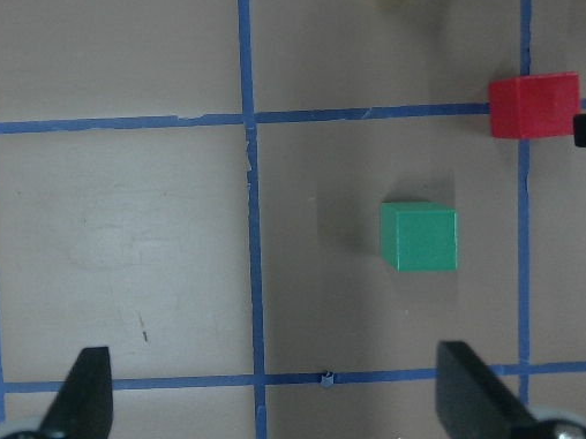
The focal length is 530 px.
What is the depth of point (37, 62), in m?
0.470
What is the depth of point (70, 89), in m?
0.471
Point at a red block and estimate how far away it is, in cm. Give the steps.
Pixel: (528, 105)
Endpoints: (533, 77), (537, 138)
Span in the image = √((537 − 533)² + (138 − 77)²) = 61 px
Actual span ≈ 4.8 cm
Distance = focal length × actual span / span in the image = 530 × 4.8 / 61 = 41.7 cm
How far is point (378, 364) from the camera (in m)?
0.487
